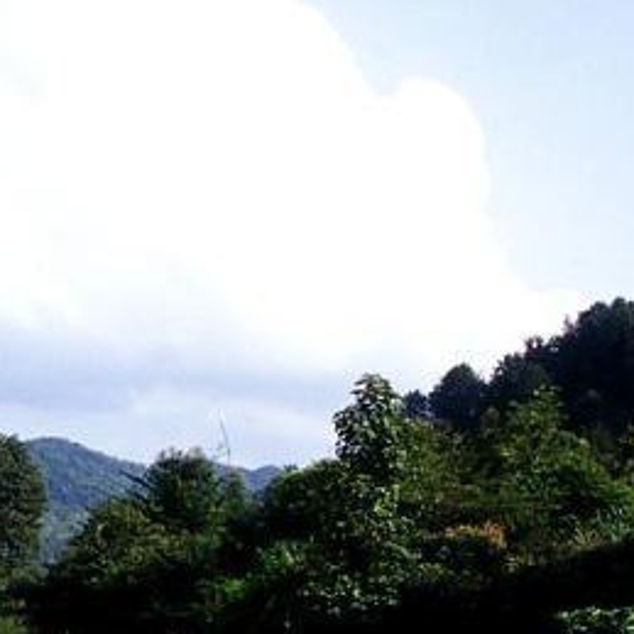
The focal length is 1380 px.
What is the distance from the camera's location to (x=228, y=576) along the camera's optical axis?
30585 millimetres

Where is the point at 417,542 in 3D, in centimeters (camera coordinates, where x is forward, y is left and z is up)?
(2201, -159, -358)

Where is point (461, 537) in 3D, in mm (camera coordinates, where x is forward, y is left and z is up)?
(21086, -2182, -3348)

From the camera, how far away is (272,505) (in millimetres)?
29924

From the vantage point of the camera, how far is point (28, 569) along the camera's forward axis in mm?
46835

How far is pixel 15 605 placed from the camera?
41533mm

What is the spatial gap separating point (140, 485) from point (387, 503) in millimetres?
18172

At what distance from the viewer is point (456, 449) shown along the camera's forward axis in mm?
26660

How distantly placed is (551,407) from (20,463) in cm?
2877

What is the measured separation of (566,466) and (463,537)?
235cm

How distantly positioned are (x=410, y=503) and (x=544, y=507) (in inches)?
94.2

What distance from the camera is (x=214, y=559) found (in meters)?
31.4

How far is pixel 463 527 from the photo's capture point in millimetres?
21370

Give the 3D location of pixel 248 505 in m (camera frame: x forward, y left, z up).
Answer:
(34.97, 1.73, -4.80)

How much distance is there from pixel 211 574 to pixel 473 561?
38.8 ft

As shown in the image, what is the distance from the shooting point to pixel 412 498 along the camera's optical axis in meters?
22.9

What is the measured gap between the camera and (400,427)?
2334 cm

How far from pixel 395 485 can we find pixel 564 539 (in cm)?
312
